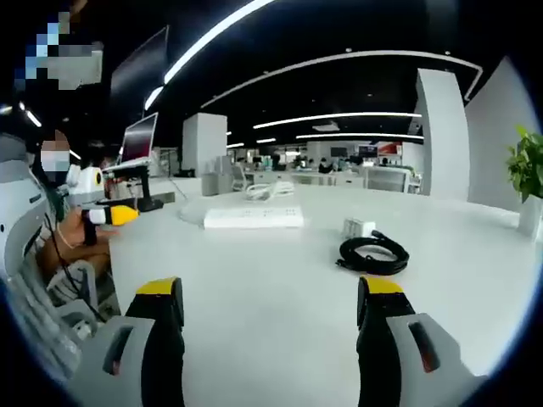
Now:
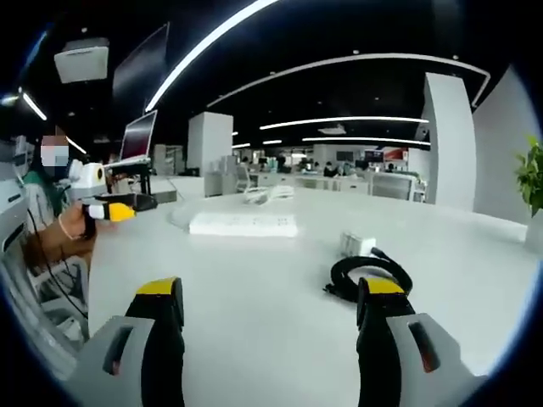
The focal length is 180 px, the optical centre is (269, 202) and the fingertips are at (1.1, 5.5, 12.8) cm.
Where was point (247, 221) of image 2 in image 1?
[258, 213]
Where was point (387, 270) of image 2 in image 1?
[387, 248]
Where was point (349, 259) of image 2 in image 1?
[353, 239]
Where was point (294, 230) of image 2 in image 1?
[301, 220]
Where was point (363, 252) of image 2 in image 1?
[365, 233]
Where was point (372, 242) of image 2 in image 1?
[373, 226]
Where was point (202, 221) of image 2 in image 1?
[214, 216]
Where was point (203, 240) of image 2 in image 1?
[217, 233]
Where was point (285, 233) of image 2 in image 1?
[293, 223]
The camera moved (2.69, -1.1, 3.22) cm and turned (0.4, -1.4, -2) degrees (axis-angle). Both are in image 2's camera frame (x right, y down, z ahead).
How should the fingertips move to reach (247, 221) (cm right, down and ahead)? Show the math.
In image 1: (258, 213)
Lens distortion: small
Corrected for the turn = (258, 213) rotated by (-0.4, 1.4, 2) degrees = (262, 214)
Shift in x = 262 - 247 = 15 px
Pixels from centre = 262 - 269 = -7 px
Depth = (focal length * move right - pixels from centre * move ahead) / shift = (180 * 2.69 - (-7) * 3.22) / 15 = (484.2 - (-22.54)) / 15 = 506.74 / 15 = 33.8 cm
Right of the camera: about -4.3 cm
Down from the camera: about 3.6 cm
Offset = (right, down, depth) - fingertips = (-4.3, 3.6, 33.8) - (1.1, 5.5, 12.8) = (-5.4, -1.9, 21.0) cm
Between the fingers? no
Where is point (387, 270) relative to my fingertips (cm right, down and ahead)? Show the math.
In image 1: (387, 248)
Lens distortion: too large to triangulate
Depth: about 18.1 cm
Right of the camera: about 14.9 cm
Down from the camera: about 8.6 cm
Offset = (right, down, depth) - fingertips = (14.9, 8.6, 18.1) - (1.1, 5.5, 12.8) = (13.8, 3.1, 5.3) cm
Between the fingers? no
